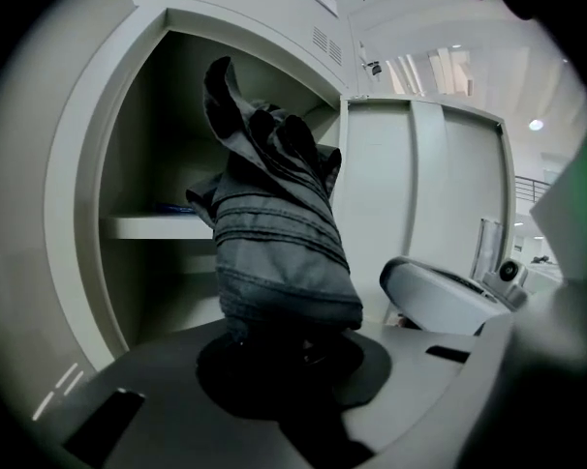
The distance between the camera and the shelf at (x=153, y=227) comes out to 11 cm.
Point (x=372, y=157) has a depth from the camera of 17 cm.
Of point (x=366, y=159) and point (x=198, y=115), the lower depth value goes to point (x=366, y=159).
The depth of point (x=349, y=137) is 18 cm.
